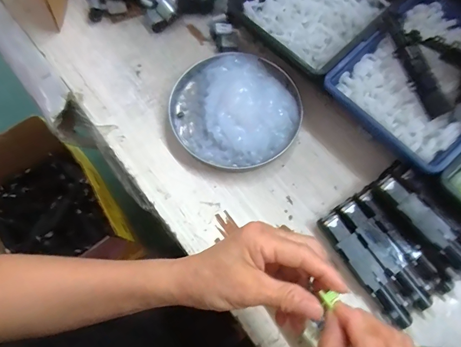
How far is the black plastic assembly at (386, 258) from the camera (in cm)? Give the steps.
Endpoints: (344, 203), (431, 303)
True size ≈ 13.1 cm
Apparent size = √((431 − 344)² + (303 − 203)²) = 133 px
Focal length ≈ 370 px
Distance = focal length × true size ÷ apparent size = 370 × 13.1 ÷ 133 = 36.4 cm
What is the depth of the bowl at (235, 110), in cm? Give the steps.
Endpoints: (168, 110), (302, 110)
True size ≈ 15.0 cm
Apparent size = 302 − 168 = 134 px
Distance = focal length × true size ÷ apparent size = 370 × 15.0 ÷ 134 = 41.4 cm
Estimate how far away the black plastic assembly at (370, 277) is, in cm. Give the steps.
Endpoints: (324, 217), (409, 325)
True size ≈ 13.3 cm
Apparent size = √((409 − 324)² + (325 − 217)²) = 137 px
Distance = focal length × true size ÷ apparent size = 370 × 13.3 ÷ 137 = 35.9 cm
